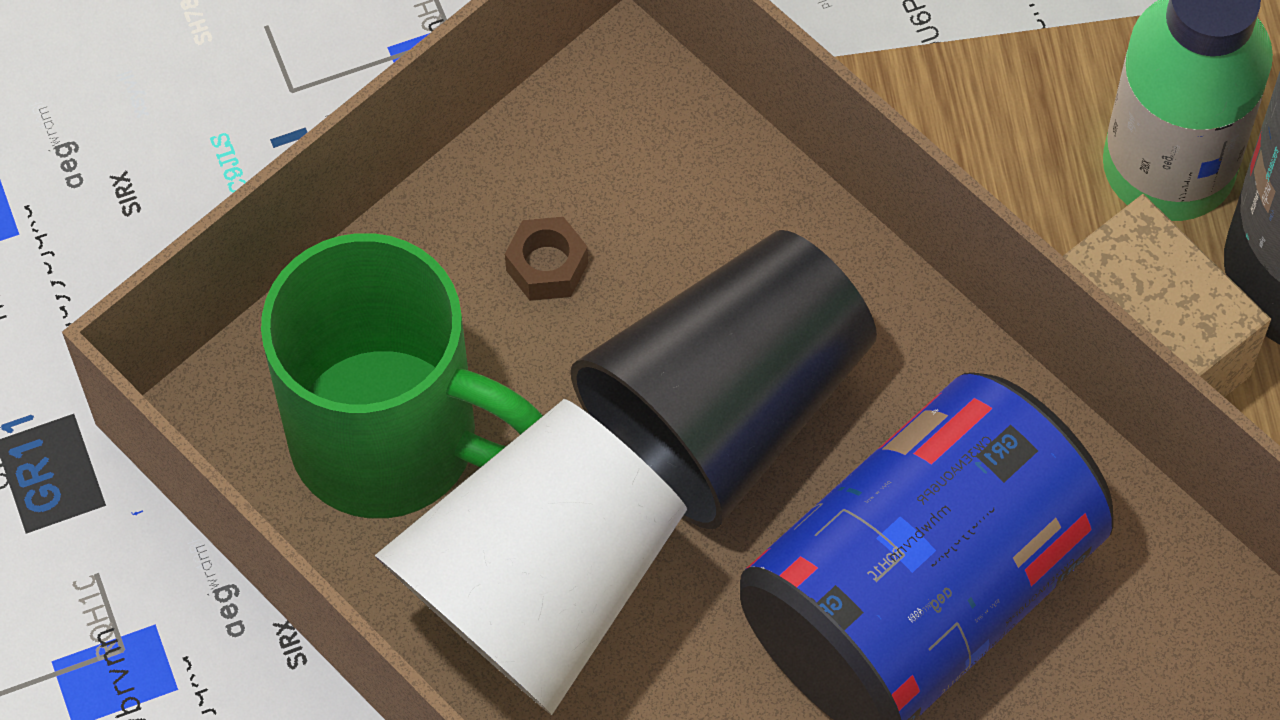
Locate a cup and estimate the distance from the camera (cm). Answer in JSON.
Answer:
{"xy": [540, 549], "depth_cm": 107.1}

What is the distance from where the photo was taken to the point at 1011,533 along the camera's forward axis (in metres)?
1.102

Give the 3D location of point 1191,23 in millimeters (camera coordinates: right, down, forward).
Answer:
(184, -112, 1134)

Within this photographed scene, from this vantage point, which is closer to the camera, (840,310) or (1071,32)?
(840,310)

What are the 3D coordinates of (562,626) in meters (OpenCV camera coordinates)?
(-0.025, 0.084, 1.074)

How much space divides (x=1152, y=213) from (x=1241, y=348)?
5.7 centimetres

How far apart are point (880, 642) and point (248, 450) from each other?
246 millimetres

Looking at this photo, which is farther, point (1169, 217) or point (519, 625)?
point (1169, 217)

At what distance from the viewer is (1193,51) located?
1.144 metres

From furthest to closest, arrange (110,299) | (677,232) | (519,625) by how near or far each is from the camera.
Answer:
(677,232)
(110,299)
(519,625)

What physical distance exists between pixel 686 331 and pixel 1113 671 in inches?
7.34

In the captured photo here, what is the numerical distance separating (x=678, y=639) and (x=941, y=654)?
105 millimetres

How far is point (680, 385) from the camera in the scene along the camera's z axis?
44.11 inches

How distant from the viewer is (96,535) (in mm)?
1180

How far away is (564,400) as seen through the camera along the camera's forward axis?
1103mm

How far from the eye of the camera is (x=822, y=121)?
120.8 centimetres

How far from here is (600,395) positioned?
3.854ft

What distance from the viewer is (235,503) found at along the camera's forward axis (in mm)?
1103
